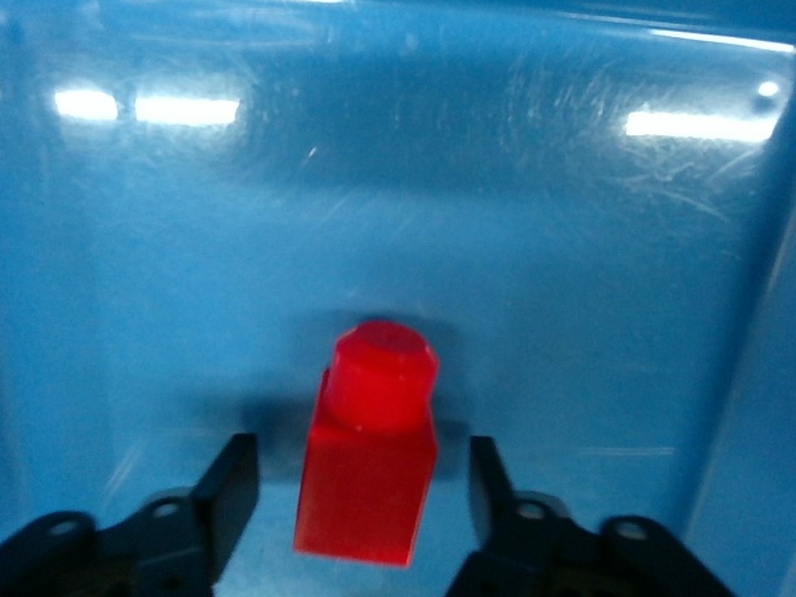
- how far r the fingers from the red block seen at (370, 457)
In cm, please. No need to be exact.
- 5 centimetres
